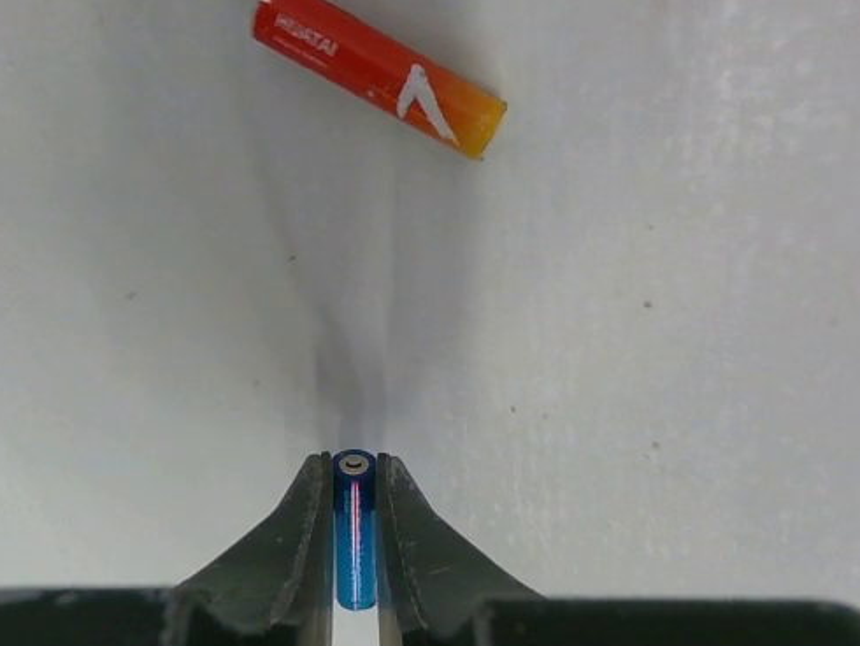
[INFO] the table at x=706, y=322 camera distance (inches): 5.0
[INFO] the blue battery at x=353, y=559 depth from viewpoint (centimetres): 14.2
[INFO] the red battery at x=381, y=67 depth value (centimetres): 10.9
